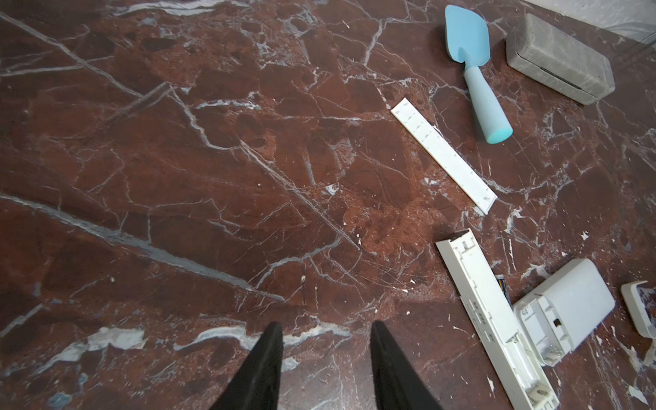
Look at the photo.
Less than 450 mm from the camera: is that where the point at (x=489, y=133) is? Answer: Yes.
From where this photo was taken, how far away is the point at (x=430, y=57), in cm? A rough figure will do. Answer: Depth: 30 cm.
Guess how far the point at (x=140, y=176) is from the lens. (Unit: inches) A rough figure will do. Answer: It's 7 in away.
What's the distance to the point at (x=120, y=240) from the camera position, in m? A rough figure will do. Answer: The point at (x=120, y=240) sits about 0.17 m away.
